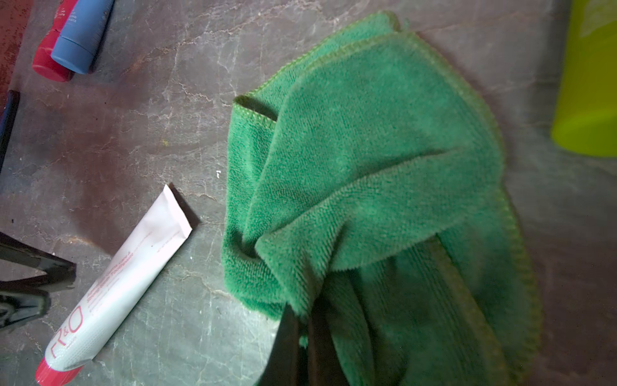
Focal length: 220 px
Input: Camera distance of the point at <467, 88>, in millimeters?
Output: around 90 mm
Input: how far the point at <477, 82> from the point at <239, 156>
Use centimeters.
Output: around 12.7 cm
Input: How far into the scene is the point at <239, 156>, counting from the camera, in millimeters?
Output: around 136 mm
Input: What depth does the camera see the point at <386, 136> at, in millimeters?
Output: around 100 mm
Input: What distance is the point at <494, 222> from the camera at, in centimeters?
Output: around 8.5 cm
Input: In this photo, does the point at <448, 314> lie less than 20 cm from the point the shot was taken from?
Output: yes
